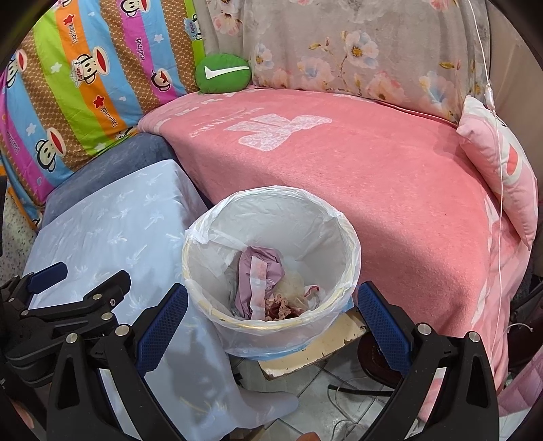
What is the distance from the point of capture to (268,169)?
390mm

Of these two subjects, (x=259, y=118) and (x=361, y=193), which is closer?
(x=361, y=193)

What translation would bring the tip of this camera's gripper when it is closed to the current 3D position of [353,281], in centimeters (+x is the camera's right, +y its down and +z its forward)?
(9.5, 2.7, 10.5)

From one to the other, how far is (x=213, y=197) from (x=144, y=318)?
59.3cm

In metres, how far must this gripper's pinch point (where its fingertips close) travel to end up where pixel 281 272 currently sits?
0.295

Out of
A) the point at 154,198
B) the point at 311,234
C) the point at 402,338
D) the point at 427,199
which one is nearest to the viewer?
the point at 402,338

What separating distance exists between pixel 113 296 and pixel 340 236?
0.958 feet

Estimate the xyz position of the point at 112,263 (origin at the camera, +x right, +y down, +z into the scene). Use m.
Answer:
(-0.291, 0.064, 0.297)

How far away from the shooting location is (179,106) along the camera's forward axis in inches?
36.34

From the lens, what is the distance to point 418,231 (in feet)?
0.814

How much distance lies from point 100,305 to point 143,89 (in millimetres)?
1244

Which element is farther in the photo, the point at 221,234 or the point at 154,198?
the point at 154,198

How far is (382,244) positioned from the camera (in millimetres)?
281

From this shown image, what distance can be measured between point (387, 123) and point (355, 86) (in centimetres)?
37.0

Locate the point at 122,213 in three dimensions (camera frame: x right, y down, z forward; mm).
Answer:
(-351, -35, 398)

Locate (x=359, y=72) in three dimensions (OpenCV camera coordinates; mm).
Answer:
(363, -654, 648)

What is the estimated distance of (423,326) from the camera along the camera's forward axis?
0.065m

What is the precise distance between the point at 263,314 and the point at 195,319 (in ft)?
0.564

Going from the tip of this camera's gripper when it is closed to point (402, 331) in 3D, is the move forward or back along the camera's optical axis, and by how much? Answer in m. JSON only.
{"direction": "back", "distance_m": 0.063}

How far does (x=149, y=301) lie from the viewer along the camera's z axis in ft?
0.810

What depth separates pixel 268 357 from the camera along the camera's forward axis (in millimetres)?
277

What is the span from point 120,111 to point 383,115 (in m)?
1.238

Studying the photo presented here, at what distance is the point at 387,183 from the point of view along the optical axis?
0.320m

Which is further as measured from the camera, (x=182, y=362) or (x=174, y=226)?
(x=174, y=226)

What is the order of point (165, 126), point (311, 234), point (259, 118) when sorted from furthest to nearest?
1. point (165, 126)
2. point (259, 118)
3. point (311, 234)

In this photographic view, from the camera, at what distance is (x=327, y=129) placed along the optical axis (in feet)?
1.597

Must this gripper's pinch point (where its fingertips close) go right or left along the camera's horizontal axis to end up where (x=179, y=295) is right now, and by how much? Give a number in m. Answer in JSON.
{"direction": "left", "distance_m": 0.049}
